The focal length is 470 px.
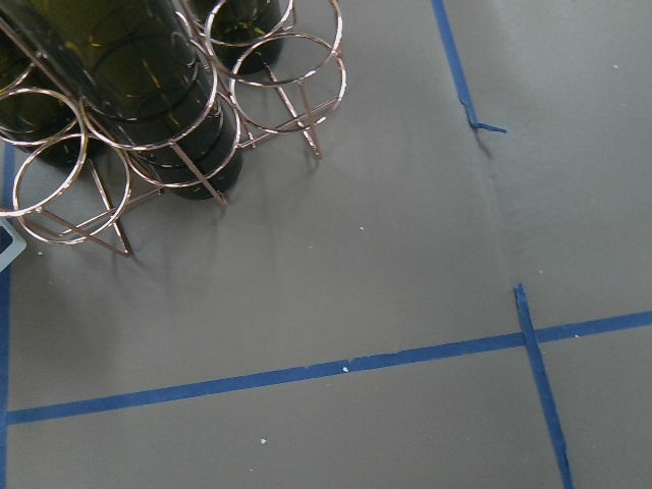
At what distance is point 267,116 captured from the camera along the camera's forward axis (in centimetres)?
40.9

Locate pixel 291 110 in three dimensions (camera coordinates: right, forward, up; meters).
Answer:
(-0.030, 0.406, 0.117)

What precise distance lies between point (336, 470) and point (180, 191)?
0.236 m

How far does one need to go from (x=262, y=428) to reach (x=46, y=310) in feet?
0.642

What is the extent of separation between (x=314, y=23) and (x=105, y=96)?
0.238 meters

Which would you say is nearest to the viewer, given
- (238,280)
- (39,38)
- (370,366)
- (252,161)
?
(39,38)

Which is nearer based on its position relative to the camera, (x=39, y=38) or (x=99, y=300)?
(x=39, y=38)

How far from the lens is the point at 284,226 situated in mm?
381

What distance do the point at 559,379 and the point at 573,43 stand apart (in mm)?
286

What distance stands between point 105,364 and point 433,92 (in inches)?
13.56

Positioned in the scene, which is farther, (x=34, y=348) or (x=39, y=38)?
(x=34, y=348)

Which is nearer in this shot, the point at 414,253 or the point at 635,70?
the point at 414,253

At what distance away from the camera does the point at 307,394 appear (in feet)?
1.132

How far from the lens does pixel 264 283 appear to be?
14.53 inches

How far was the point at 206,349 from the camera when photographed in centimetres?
35.8

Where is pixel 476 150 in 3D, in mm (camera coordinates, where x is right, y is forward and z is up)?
(123, 389, 80)

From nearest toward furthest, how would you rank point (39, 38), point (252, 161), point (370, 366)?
point (39, 38)
point (370, 366)
point (252, 161)

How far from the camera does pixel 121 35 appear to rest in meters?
0.229

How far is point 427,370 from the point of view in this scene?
345 millimetres

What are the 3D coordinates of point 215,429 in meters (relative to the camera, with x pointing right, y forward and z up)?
(-0.080, 0.342, -0.132)

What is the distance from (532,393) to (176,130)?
11.80 inches

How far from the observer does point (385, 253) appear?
0.370 m

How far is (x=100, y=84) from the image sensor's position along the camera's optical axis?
9.84 inches
